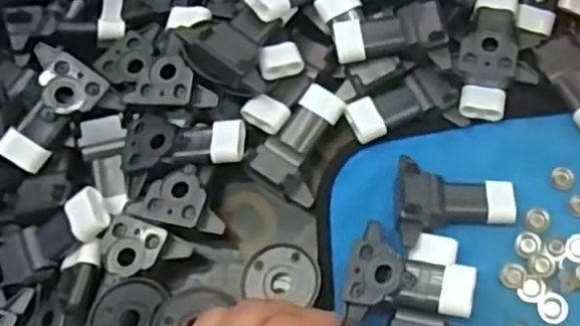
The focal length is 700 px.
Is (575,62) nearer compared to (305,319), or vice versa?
(305,319)

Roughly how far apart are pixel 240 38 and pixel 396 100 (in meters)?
0.096

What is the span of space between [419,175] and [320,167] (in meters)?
0.067

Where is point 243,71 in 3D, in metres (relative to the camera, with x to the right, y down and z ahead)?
(-0.025, -0.051, 0.398)

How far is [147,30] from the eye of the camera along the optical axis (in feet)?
1.501

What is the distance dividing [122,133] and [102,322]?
0.106 meters

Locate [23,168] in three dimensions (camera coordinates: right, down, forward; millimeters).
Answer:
(-146, 2, 430)

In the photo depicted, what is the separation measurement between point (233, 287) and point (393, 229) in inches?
3.64

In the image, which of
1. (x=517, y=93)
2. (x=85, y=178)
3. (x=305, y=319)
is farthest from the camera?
(x=85, y=178)

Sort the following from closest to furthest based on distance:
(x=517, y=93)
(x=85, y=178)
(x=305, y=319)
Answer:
(x=305, y=319) → (x=517, y=93) → (x=85, y=178)

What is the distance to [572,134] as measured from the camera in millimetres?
385

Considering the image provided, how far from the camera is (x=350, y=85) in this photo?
1.365 ft

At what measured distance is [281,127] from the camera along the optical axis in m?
0.416

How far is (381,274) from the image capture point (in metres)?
0.360

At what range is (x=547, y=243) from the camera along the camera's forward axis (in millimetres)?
371

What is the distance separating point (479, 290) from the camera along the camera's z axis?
0.374m

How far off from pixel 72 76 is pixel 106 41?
4.0 centimetres

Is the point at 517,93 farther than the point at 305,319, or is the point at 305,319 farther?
the point at 517,93

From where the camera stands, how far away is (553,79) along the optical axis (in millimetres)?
393

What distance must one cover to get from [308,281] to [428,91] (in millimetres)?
129

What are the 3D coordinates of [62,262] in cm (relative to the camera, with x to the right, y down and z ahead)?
(-12.1, 5.3, 41.7)

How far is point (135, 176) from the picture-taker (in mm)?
417

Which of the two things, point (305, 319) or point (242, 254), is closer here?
point (305, 319)
